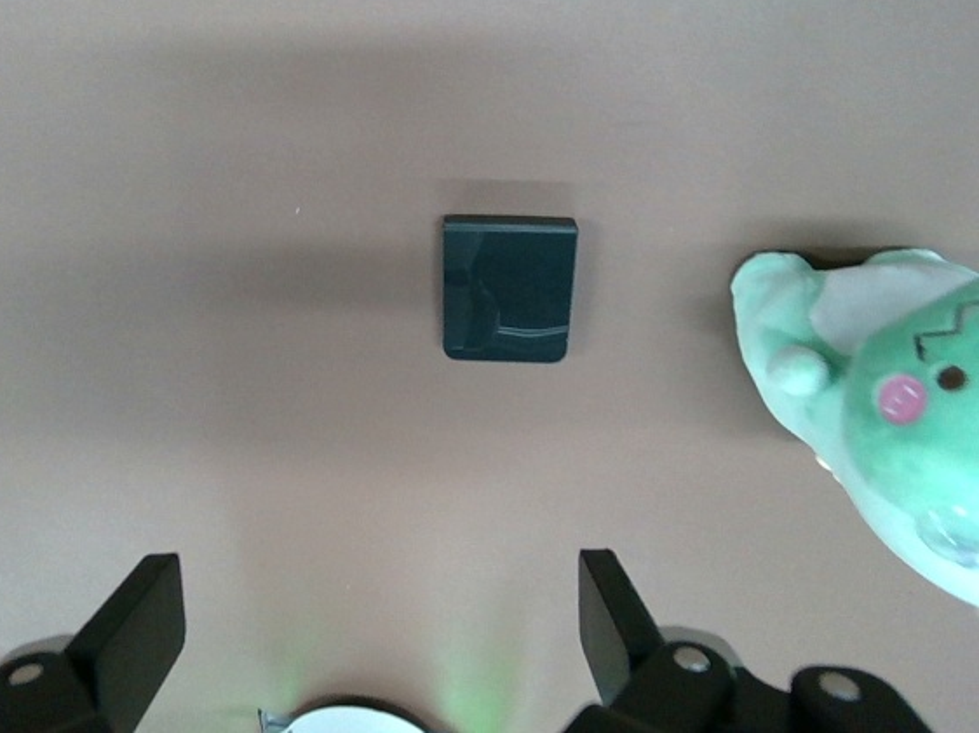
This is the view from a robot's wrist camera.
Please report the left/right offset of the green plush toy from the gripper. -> 7.0 inches to the right.
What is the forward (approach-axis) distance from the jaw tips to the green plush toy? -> 3.7 inches.
